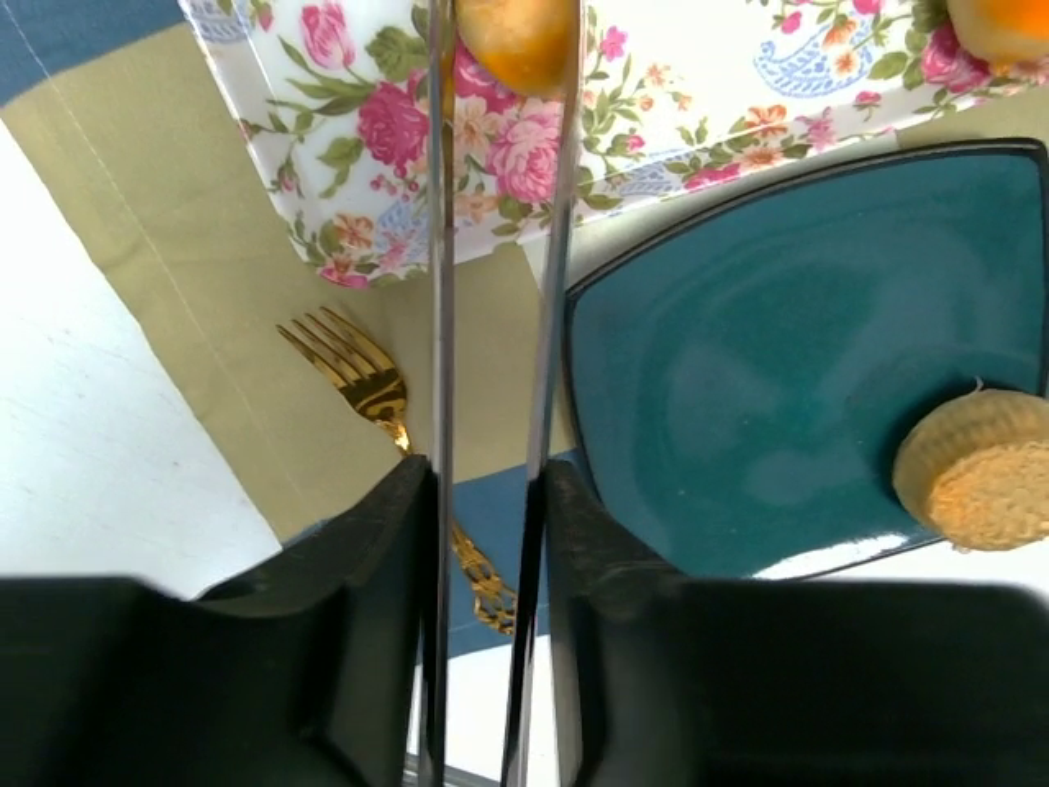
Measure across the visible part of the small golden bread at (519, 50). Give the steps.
Real size ≈ 3.1 cm
Edge pixels: (467, 50), (571, 50)
Size in the image = 571 - 467 = 104 px
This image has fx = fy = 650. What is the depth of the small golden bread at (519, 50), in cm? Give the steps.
Distance = focal length * real size / size in the image = 650 * 3.1 / 104 = 19.4 cm
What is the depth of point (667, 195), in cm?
22.1
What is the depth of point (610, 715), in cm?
5.3
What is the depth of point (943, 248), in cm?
22.9
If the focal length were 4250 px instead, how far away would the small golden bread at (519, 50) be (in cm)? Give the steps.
Distance = focal length * real size / size in the image = 4250 * 3.1 / 104 = 126.7 cm
